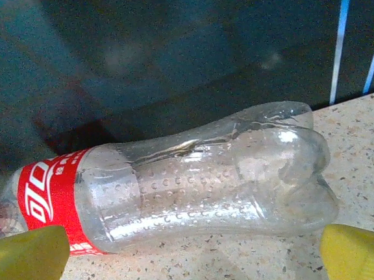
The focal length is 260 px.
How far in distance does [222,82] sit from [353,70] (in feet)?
0.23

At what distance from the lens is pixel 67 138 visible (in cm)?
15.6

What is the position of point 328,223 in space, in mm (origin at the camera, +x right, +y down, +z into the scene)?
(61, 36, 108)

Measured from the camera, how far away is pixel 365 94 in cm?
15.1

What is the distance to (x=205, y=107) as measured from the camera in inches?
5.71

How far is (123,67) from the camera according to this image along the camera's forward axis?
112 millimetres

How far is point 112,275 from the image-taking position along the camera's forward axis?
0.17 metres

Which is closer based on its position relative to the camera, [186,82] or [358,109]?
[186,82]

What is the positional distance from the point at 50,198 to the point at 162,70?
89mm

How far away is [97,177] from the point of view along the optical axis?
0.424 feet

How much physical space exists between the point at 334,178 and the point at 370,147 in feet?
0.09

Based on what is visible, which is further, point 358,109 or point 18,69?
point 358,109

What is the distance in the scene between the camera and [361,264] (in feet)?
0.23

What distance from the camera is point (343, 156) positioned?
140 mm

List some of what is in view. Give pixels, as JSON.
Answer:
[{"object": "crumpled clear bottle", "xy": [196, 186]}]

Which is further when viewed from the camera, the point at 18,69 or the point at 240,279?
the point at 240,279

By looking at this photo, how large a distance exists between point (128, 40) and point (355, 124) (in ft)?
0.43

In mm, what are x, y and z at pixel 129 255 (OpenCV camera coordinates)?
(-39, 77, 169)
